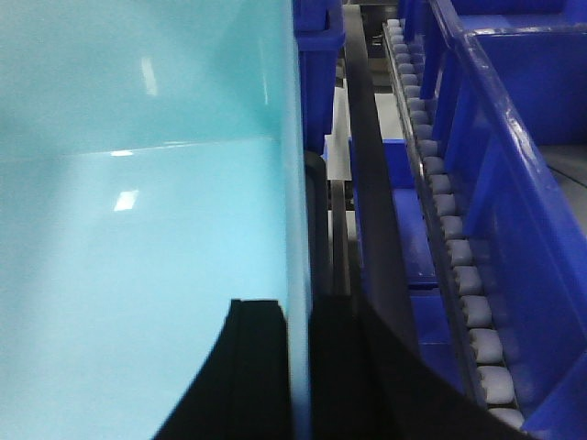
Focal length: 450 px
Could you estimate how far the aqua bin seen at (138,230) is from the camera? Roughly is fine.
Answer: About 22 centimeters.
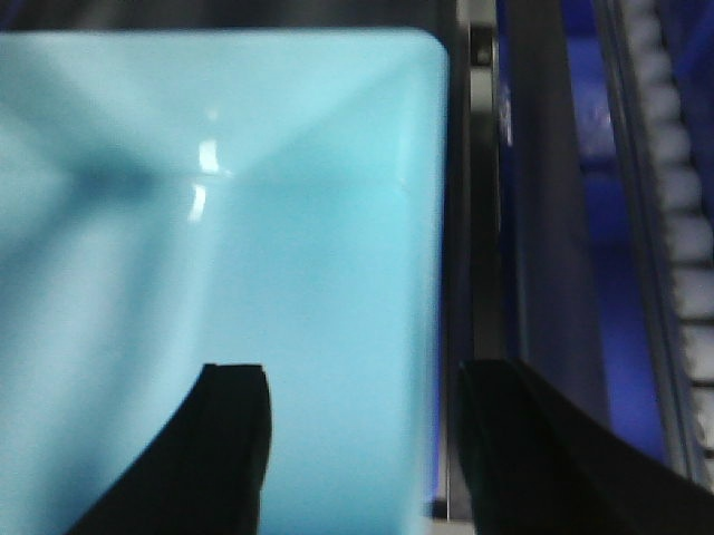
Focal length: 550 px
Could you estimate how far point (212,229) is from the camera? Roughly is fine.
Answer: About 30 centimeters.
